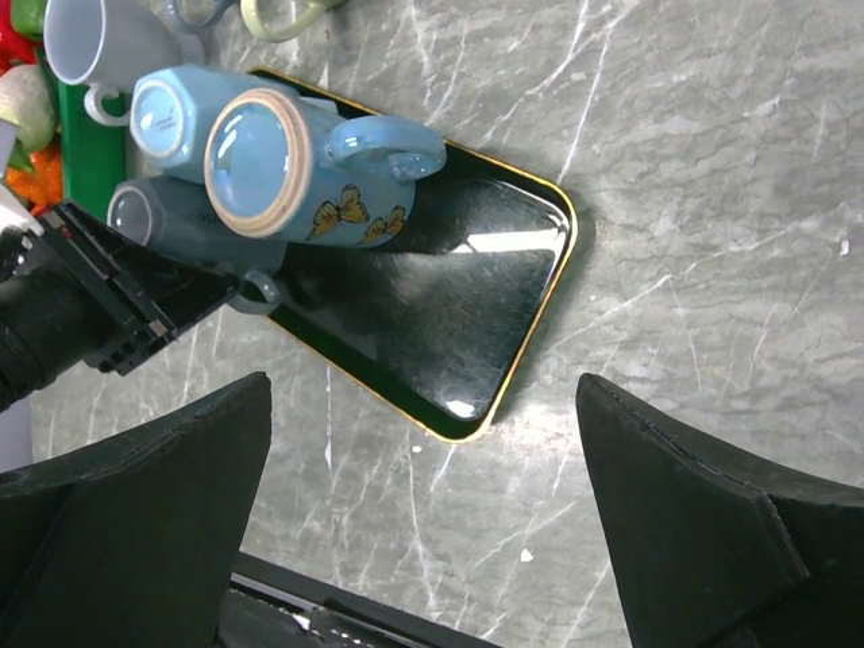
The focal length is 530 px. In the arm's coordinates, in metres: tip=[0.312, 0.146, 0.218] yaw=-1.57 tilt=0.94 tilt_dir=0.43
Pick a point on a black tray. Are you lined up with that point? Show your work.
Black tray: pixel (427, 316)
Spot straight below the gripper: (603, 337)
Error right in the image: about -0.124 m
Error up in the image: about 0.010 m
Image right, in the arm's axes = (cos(yaw), sin(yaw)) = (cos(-1.57), sin(-1.57)) = (0.001, -1.000)
Image up, in the arm's axes = (-sin(yaw), cos(yaw)) = (1.000, 0.001)
Move = error right * image right + error up * image up = -0.124 * (0.001, -1.000) + 0.010 * (1.000, 0.001) = (0.010, 0.124) m
Target = tip + move = (0.312, 0.146) + (0.010, 0.124) = (0.322, 0.270) m
Distance to move = sqrt(0.010^2 + 0.124^2) = 0.124 m
Lined up (within 0.02 m)? 0.124 >= 0.02, so no
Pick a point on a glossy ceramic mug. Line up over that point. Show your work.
Glossy ceramic mug: pixel (294, 172)
Spot straight below the gripper: (603, 337)
Error right in the image: about -0.134 m
Error up in the image: about 0.091 m
Image right, in the arm's axes = (cos(yaw), sin(yaw)) = (cos(-1.57), sin(-1.57)) = (0.001, -1.000)
Image up, in the arm's axes = (-sin(yaw), cos(yaw)) = (1.000, 0.001)
Move = error right * image right + error up * image up = -0.134 * (0.001, -1.000) + 0.091 * (1.000, 0.001) = (0.091, 0.134) m
Target = tip + move = (0.312, 0.146) + (0.091, 0.134) = (0.403, 0.280) m
Distance to move = sqrt(0.091^2 + 0.134^2) = 0.162 m
Lined up to begin with (within 0.02 m)? 0.162 >= 0.02, so no
